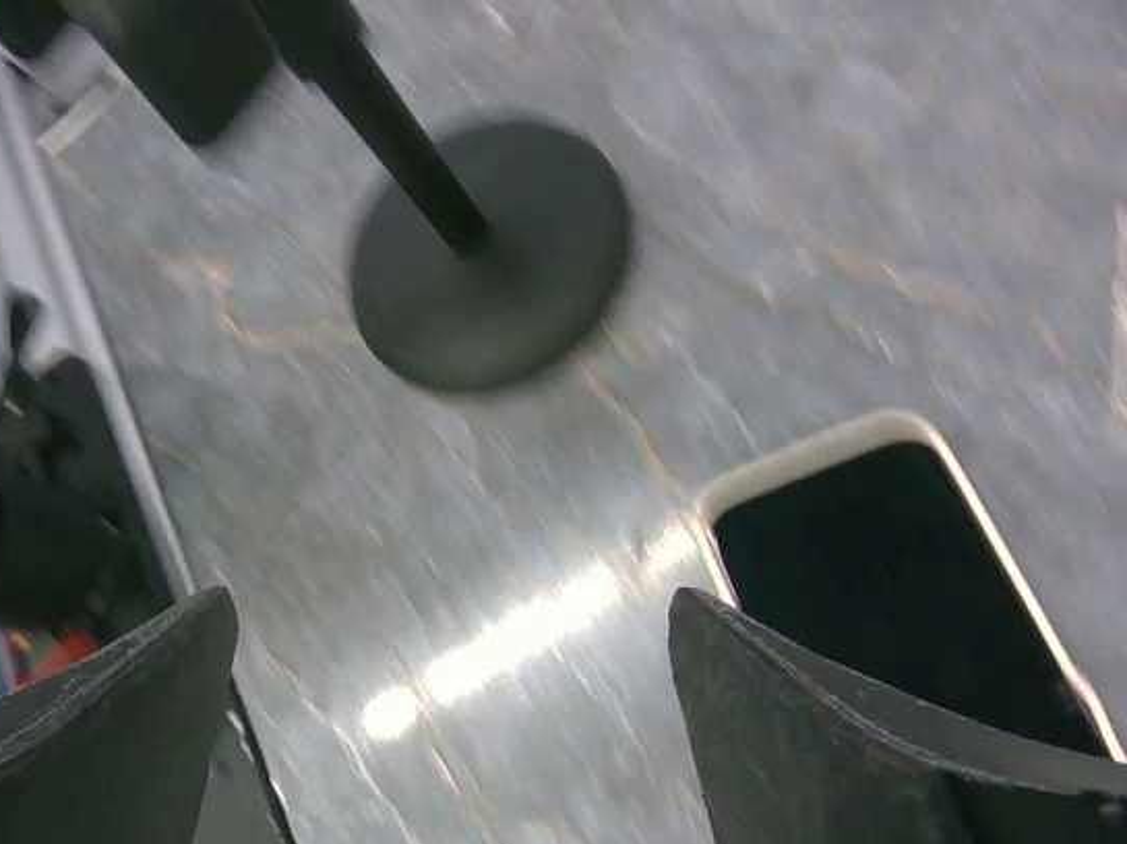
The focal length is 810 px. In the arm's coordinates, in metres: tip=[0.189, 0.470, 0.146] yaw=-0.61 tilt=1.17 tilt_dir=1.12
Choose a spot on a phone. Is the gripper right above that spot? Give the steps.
Phone: pixel (853, 538)
Spot straight below the gripper: (597, 661)
Offset right in the image ≈ 0.079 m
Offset up in the image ≈ 0.031 m
Image right, in the arm's axes = (cos(yaw), sin(yaw)) = (cos(-0.61), sin(-0.61)) = (0.820, -0.573)
Image up, in the arm's axes = (-sin(yaw), cos(yaw)) = (0.573, 0.820)
Move = offset right * image right + offset up * image up = 0.079 * (0.820, -0.573) + 0.031 * (0.573, 0.820) = (0.083, -0.020) m
Goal = tip + move = (0.189, 0.470) + (0.083, -0.020) = (0.272, 0.450) m
Length of the move = sqrt(0.083^2 + (-0.020)^2) = 0.085 m
Lined up (within 0.02 m)? 0.085 >= 0.02, so no
